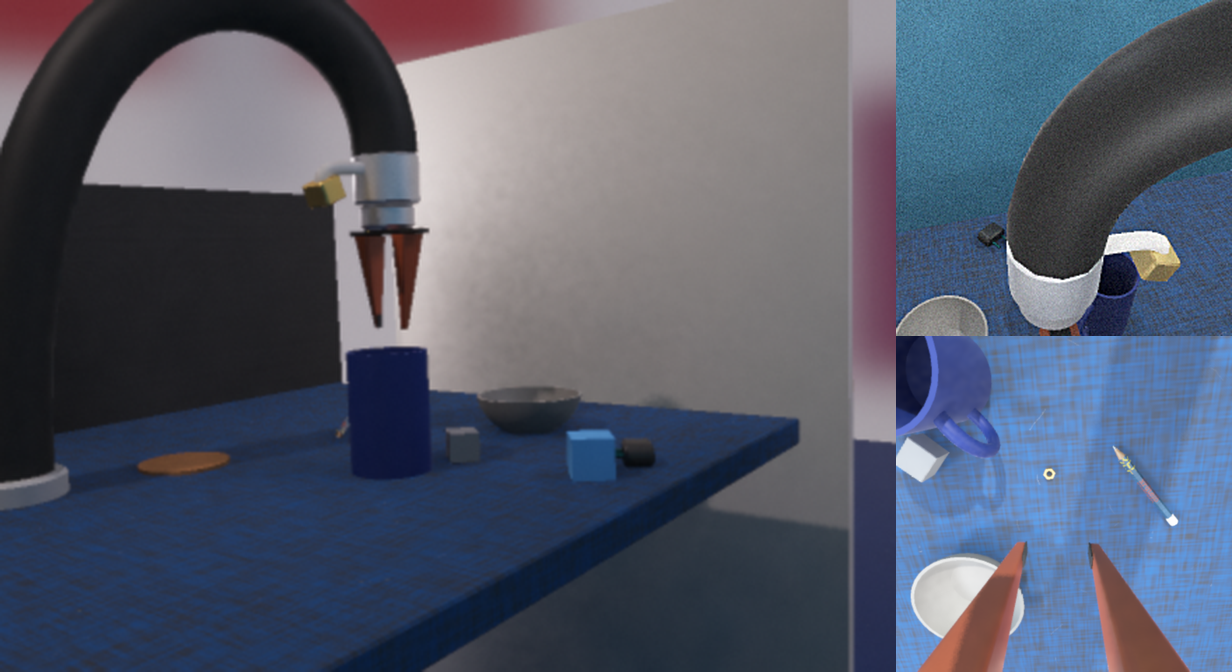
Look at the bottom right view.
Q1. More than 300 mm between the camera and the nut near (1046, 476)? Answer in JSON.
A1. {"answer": false}

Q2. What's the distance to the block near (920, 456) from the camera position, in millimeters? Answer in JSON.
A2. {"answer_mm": 216}

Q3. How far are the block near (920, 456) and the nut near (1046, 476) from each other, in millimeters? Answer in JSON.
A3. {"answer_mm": 111}

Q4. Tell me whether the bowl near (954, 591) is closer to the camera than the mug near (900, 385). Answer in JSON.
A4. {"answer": false}

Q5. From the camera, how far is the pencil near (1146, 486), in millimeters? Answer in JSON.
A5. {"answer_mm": 254}

